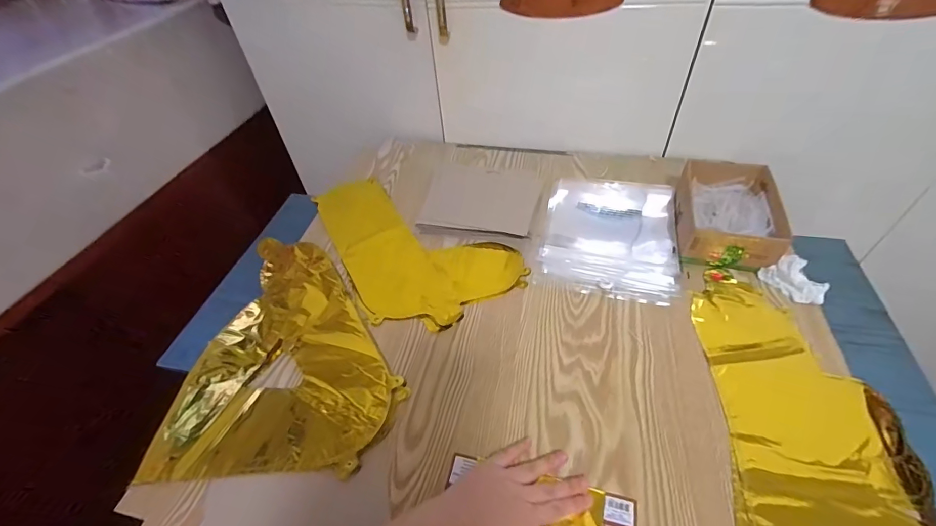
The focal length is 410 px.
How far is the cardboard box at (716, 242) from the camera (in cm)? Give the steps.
Edges: (675, 229), (791, 229)
Actual span ≈ 18.2 cm
Span in pixels = 791 - 675 = 116 px
Distance from the camera = focal length · actual span / span in pixels = 410 · 18.2 / 116 = 64.3 cm
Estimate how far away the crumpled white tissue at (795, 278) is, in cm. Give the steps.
Edges: (763, 267), (820, 305)
Actual span ≈ 9.4 cm
Span in pixels = √((820 - 763)² + (305 - 267)²) = 69 px
Distance from the camera = focal length · actual span / span in pixels = 410 · 9.4 / 69 = 55.9 cm
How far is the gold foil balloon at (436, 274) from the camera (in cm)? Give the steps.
Edges: (317, 196), (507, 292)
Actual span ≈ 36.0 cm
Span in pixels = √((507 - 317)² + (292 - 196)²) = 213 px
Distance from the camera = focal length · actual span / span in pixels = 410 · 36.0 / 213 = 69.3 cm
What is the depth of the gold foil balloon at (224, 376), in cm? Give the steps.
Edges: (312, 242), (180, 481)
Actual span ≈ 37.4 cm
Span in pixels = √((312 - 180)² + (481 - 242)²) = 273 px
Distance from the camera = focal length · actual span / span in pixels = 410 · 37.4 / 273 = 56.2 cm
